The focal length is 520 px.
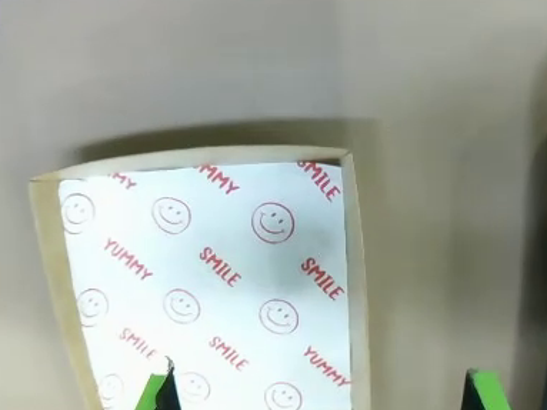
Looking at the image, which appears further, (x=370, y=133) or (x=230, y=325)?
(x=230, y=325)

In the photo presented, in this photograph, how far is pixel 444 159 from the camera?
0.190 metres

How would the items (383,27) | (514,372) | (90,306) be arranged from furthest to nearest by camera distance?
(90,306)
(514,372)
(383,27)

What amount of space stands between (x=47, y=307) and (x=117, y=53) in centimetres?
13.5

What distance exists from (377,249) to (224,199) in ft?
0.215

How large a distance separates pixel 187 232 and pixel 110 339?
7.3 centimetres

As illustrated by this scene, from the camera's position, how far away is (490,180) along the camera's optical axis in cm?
18.8

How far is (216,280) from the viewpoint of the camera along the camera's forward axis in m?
0.225

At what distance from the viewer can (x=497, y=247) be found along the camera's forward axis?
194mm

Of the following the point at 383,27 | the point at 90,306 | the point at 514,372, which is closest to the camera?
the point at 383,27

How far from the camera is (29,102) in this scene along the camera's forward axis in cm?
22.2

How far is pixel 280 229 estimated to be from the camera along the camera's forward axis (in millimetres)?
212

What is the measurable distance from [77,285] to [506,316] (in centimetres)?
19.5

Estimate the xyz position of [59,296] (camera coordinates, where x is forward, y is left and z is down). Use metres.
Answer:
(0.222, 0.099, 0.040)

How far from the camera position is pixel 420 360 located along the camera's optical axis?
21.5cm

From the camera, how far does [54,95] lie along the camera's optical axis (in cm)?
21.8

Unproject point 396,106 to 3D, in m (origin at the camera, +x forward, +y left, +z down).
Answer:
(0.189, -0.046, -0.037)

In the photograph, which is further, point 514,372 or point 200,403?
point 200,403

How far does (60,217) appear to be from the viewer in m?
0.215

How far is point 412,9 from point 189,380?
7.67 inches

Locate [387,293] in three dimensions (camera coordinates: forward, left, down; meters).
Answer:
(0.209, -0.047, 0.037)

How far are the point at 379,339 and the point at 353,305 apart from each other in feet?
0.066

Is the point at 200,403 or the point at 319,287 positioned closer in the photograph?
the point at 319,287
